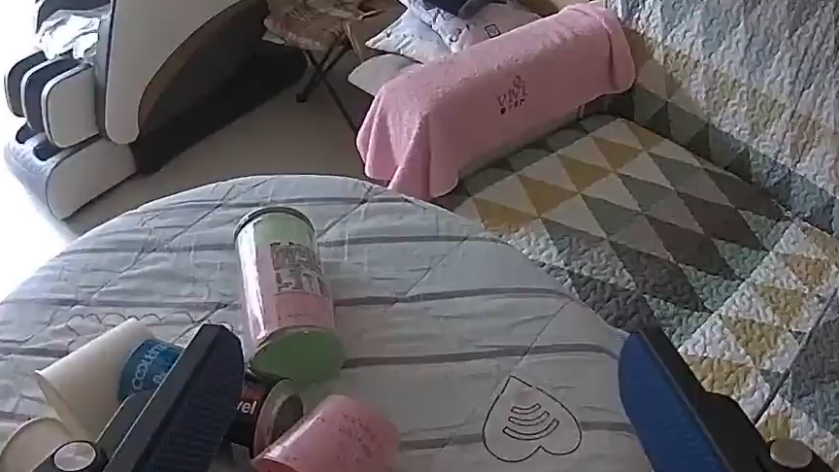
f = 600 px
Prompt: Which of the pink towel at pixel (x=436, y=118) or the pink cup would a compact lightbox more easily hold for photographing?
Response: The pink cup.

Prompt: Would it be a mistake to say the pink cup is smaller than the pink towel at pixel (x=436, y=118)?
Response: No.

